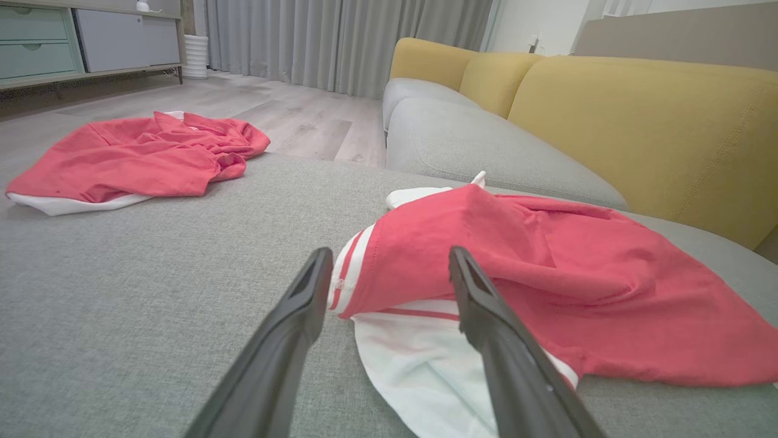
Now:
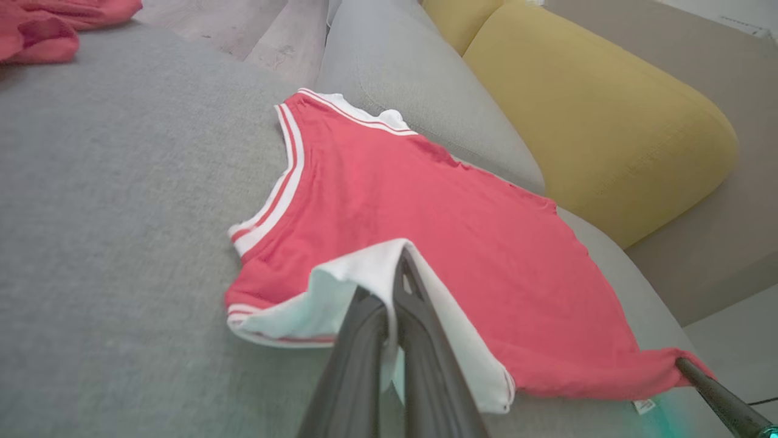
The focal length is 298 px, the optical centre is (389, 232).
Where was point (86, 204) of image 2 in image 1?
[270, 243]
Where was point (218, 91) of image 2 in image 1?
[327, 177]
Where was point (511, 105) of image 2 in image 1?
[567, 143]
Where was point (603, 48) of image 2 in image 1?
[640, 67]
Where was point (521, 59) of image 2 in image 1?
[563, 102]
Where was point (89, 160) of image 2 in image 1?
[266, 222]
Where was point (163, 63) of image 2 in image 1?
[291, 169]
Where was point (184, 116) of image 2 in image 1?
[311, 193]
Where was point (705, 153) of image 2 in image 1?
out of view
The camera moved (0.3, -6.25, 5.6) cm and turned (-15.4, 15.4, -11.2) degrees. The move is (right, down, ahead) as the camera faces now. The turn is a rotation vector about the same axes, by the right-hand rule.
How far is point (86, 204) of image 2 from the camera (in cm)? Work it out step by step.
Same point in image 1: (270, 243)
Lens distortion: too large to triangulate
Depth by eye ≈ 14.5 cm
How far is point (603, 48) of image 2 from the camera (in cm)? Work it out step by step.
Same point in image 1: (640, 67)
Lens distortion: too large to triangulate
Depth by eye ≈ 80.5 cm
